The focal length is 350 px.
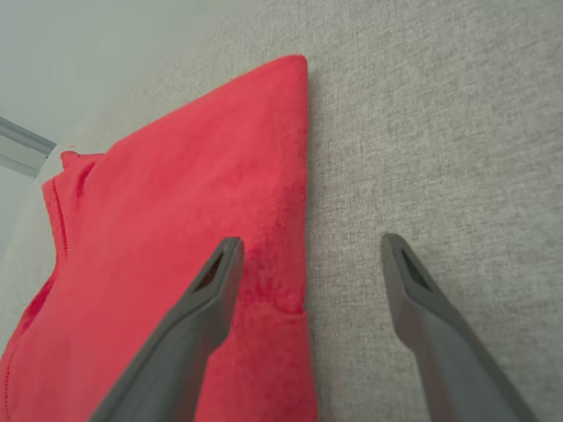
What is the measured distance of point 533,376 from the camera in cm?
8.1

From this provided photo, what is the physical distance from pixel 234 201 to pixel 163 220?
42mm

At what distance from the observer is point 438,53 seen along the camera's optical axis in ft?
0.431

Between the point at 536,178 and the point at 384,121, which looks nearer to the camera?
the point at 536,178

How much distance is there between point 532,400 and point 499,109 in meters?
0.086

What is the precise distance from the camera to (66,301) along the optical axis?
0.192 m

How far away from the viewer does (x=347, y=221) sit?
13.1cm

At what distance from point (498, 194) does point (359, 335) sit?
0.062 metres

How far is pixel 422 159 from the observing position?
0.119m

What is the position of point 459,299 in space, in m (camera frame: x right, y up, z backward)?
(0.052, -0.026, -0.097)

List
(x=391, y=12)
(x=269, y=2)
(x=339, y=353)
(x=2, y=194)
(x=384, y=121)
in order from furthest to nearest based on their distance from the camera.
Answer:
(x=2, y=194) > (x=269, y=2) > (x=391, y=12) > (x=384, y=121) > (x=339, y=353)

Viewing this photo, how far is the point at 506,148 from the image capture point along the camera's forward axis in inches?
4.05

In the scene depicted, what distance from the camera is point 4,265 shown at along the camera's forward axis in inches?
18.15

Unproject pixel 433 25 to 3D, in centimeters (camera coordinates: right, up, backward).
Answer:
(6.3, 7.6, -13.8)

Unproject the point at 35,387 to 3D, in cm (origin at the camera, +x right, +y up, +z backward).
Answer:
(-13.2, -9.5, -18.5)

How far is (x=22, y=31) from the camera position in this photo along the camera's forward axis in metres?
0.749

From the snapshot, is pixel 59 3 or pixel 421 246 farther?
pixel 59 3

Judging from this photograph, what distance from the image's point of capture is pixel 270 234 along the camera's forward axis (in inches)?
4.79

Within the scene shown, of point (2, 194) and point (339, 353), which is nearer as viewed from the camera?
point (339, 353)

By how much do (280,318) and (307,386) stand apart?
2.3 centimetres

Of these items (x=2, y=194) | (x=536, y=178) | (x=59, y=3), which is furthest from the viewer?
(x=2, y=194)

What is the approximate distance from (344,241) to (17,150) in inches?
50.30

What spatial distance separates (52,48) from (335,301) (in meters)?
0.935
